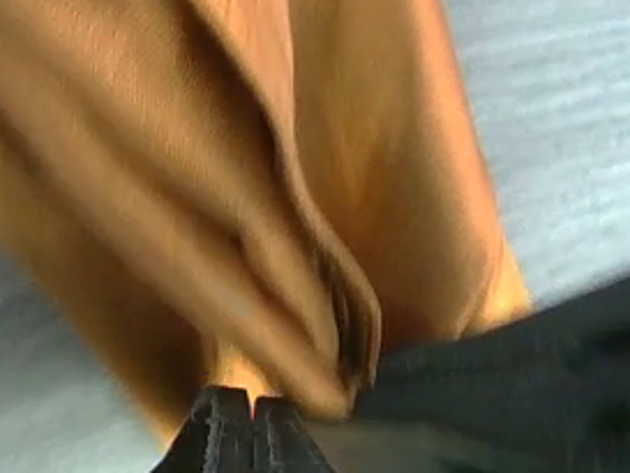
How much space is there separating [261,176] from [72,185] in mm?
28

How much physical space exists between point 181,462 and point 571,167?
0.138 meters

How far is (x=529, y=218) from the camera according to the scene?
211 mm

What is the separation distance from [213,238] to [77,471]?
46 mm

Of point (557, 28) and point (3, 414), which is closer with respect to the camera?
point (3, 414)

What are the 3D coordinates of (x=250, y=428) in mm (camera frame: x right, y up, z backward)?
(-10, -28, -132)

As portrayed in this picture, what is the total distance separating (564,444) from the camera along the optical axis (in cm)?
10.6

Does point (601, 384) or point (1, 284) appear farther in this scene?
point (1, 284)

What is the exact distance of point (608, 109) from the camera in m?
0.219

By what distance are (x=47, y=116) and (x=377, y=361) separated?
2.65 inches

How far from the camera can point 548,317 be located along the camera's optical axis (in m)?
0.124

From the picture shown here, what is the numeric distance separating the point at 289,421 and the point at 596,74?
0.124 m

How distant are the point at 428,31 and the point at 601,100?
0.091m

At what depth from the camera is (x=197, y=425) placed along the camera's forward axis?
126 millimetres

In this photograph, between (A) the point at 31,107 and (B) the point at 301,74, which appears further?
(B) the point at 301,74

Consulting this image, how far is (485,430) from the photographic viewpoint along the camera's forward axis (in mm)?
119

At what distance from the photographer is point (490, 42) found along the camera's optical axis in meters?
0.183

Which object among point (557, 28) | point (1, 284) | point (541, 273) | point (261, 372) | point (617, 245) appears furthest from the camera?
point (617, 245)

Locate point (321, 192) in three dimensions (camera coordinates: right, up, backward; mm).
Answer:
(1, 7, -146)

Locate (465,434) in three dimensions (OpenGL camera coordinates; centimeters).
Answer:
(2.0, -2.7, -12.2)

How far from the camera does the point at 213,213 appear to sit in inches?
5.22

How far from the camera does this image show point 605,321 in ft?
0.369

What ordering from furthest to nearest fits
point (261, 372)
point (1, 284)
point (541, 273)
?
point (541, 273)
point (261, 372)
point (1, 284)
